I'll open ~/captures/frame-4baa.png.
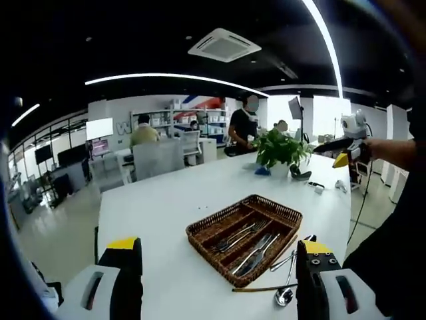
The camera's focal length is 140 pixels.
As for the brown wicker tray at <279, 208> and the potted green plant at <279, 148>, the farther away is the potted green plant.
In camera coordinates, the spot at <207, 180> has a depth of 3 ft.
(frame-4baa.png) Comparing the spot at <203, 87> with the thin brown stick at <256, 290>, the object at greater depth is the spot at <203, 87>.
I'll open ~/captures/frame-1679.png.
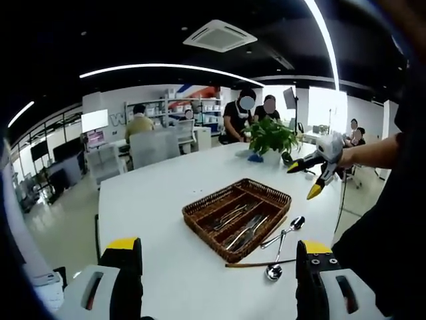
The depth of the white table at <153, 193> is 2 ft.
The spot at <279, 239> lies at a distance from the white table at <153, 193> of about 2 ft.
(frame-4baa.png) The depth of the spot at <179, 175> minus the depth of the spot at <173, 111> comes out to -11 ft.
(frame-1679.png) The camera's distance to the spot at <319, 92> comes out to 11 ft.
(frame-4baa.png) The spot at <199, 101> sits 16 ft from the camera.
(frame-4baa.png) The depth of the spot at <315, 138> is 13 ft.
